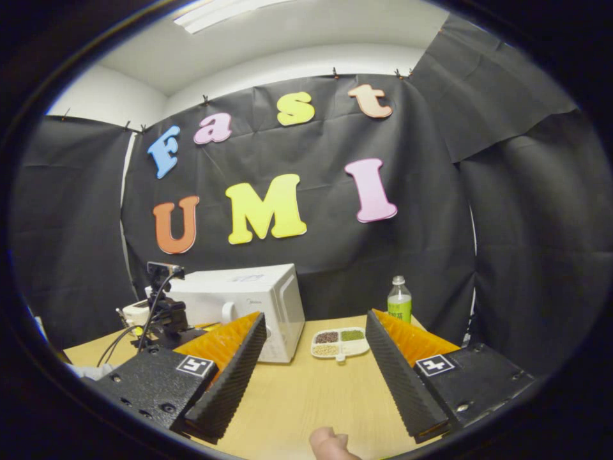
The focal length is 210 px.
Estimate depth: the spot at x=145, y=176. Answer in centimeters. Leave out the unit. 95.9
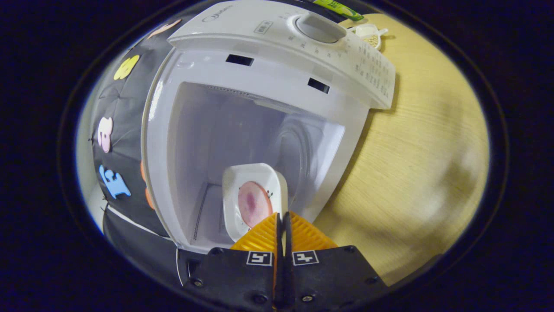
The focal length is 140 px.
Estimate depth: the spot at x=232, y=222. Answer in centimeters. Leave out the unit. 23.1
